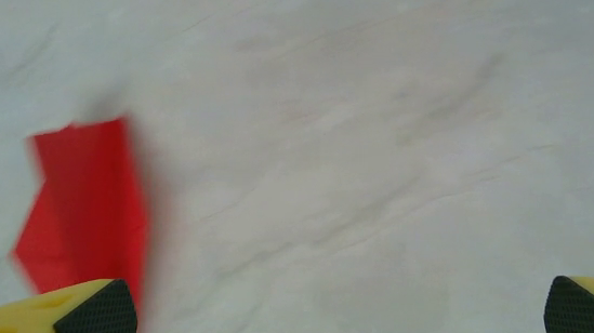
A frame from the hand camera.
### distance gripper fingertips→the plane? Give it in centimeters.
Straight-line range from the fingertips to the plane: 24.6 centimetres.

